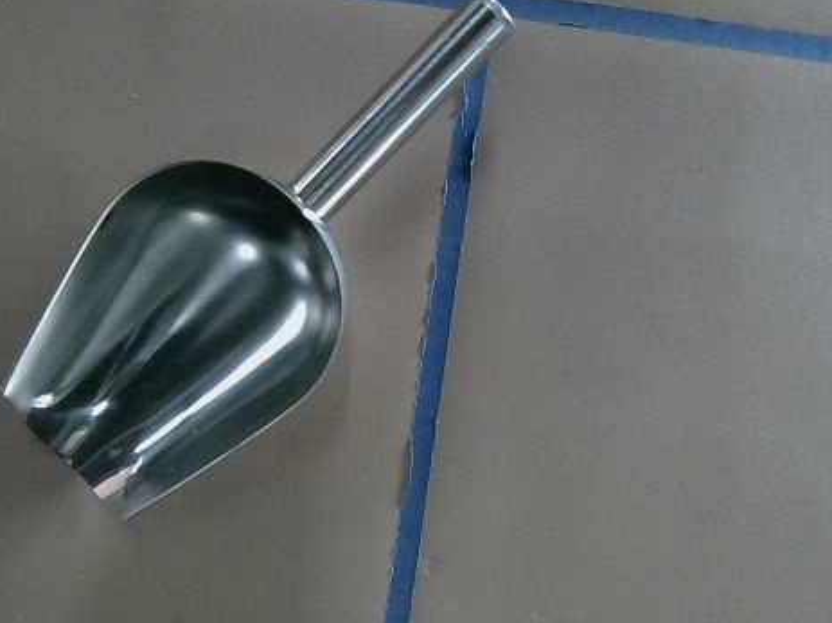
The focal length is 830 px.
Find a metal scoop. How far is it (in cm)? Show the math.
Position in the image: (185, 350)
Endpoints: (54, 452), (502, 5)
Apparent size = sqrt((502 - 54)^2 + (452 - 5)^2) = 633 px
Physical size ≈ 23.7 cm
Distance = focal length * physical size / apparent size = 830 * 23.7 / 633 = 31.1 cm
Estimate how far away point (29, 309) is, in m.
0.337
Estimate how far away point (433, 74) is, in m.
0.282
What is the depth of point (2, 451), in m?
0.339
